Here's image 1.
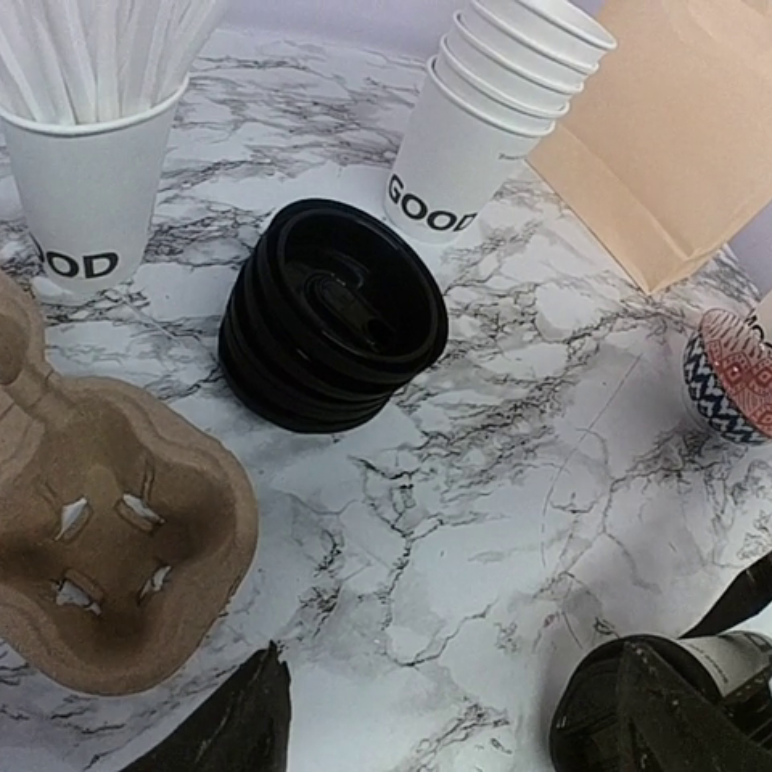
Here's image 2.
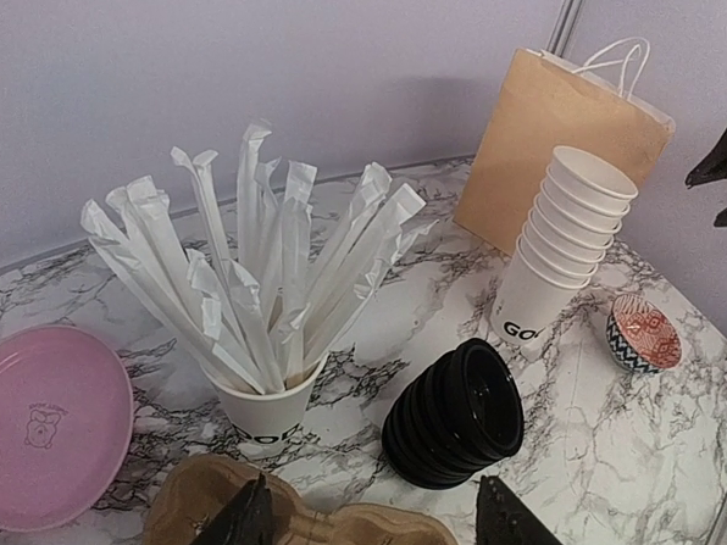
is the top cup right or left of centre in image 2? Right
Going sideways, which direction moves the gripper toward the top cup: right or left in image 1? Right
